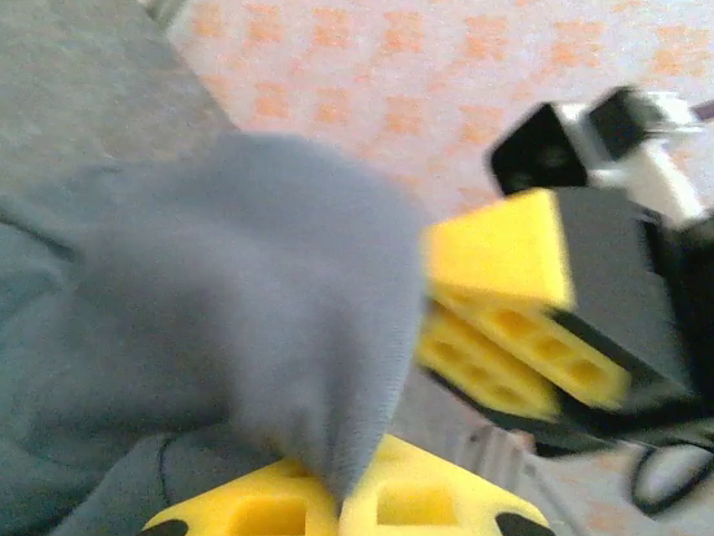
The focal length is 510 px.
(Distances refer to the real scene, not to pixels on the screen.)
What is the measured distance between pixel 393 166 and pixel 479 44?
16.7 centimetres

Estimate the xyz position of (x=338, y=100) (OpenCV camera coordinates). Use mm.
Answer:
(-24, -213, 645)

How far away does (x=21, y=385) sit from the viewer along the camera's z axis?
10.11 inches

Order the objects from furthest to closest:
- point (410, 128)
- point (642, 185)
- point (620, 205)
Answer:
1. point (410, 128)
2. point (642, 185)
3. point (620, 205)

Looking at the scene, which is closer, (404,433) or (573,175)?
(573,175)

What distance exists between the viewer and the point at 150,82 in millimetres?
565

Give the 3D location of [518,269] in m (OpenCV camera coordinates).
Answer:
(0.038, 0.000, 0.122)

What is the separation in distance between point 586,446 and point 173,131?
1.685 ft

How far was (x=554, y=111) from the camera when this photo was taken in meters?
0.198

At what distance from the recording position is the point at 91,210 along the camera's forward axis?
386 millimetres

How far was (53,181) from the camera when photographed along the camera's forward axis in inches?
15.43

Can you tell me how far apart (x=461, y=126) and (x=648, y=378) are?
515 millimetres

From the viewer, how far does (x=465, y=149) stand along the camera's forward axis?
23.74 inches

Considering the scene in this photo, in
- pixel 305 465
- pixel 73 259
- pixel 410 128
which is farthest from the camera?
pixel 410 128

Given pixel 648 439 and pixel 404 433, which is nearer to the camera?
pixel 648 439

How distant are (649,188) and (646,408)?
0.282ft

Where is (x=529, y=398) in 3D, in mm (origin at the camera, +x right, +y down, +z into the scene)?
(50, 38, 149)

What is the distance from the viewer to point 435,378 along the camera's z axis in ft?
0.534

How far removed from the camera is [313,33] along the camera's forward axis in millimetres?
632

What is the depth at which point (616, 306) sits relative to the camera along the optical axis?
0.124 m

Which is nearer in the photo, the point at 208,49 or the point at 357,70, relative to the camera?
the point at 357,70

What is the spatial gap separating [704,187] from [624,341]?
20.01 inches
